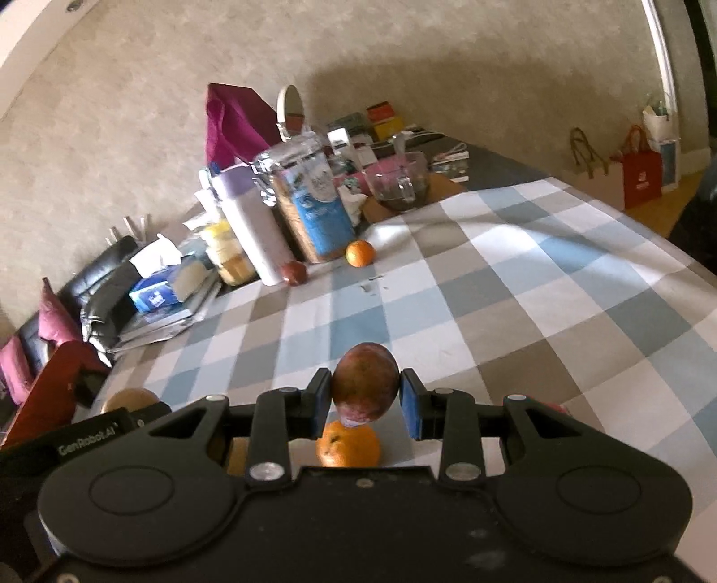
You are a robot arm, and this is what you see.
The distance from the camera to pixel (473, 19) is 111.9 centimeters.
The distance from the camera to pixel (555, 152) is 146.8 centimeters.
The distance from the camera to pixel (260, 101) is 114.2 centimeters.
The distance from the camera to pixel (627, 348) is 19.7 centimeters.
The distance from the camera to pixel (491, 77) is 128.1 centimeters.
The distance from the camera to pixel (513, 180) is 51.3 centimeters.
